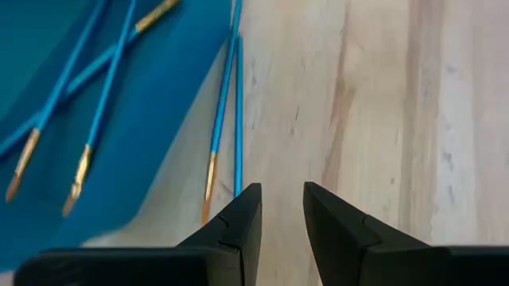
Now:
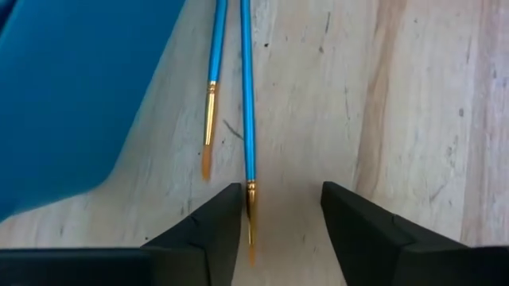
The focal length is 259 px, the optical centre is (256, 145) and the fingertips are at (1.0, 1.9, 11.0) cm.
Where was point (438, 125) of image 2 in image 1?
[375, 192]
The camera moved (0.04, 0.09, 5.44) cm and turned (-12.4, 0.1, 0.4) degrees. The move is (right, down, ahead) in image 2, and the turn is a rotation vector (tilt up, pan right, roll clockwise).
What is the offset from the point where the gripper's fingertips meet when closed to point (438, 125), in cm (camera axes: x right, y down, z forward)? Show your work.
Same point in image 1: (375, 192)
Lens distortion: small
Corrected for the turn = (375, 192) rotated by (12.4, -0.1, -0.4) degrees = (373, 135)
Disparity in x = 373 - 438 = -65 px
Pixels from centre = 373 - 256 = 117 px
Depth = (focal length × move right - pixels from centre × move ahead) / disparity = (259 × 0.04 - 117 × 5.44) / (-65) = (10.36 - 636.48) / (-65) = -626.12 / (-65) = 9.6 cm
Right of the camera = (x - centre x) × depth / focal length = (438 - 256) × 9.6 / 259 = 6.7 cm
Down from the camera = (y - centre y) × depth / focal length = (125 - 145) × 9.6 / 259 = -0.7 cm
Offset = (right, down, depth) - fingertips = (6.7, -0.7, 9.6) - (1.0, 1.9, 11.0) = (5.7, -2.6, -1.4) cm
Between the fingers? no
